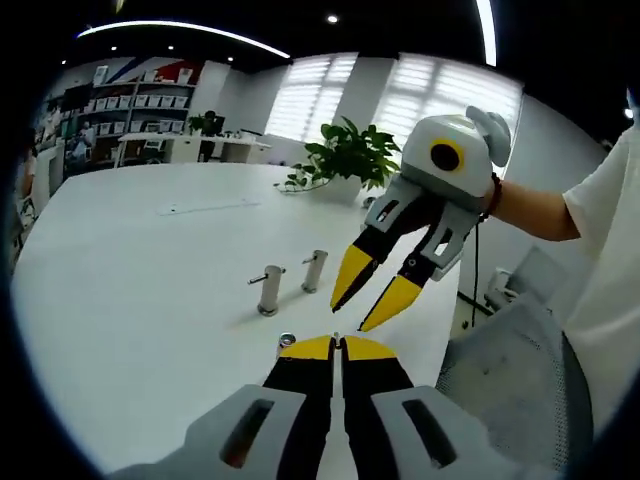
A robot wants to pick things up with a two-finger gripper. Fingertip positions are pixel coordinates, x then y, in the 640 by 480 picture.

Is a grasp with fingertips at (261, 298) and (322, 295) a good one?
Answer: No

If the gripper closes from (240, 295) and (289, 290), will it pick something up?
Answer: Yes

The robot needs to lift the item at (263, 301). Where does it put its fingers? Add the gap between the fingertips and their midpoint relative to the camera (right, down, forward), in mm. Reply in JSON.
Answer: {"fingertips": [[232, 290], [295, 290]], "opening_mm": 79, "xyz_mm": [-82, 56, 235]}

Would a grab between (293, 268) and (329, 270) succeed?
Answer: Yes

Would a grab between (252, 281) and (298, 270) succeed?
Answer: No

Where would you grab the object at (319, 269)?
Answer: [[301, 261], [326, 281]]

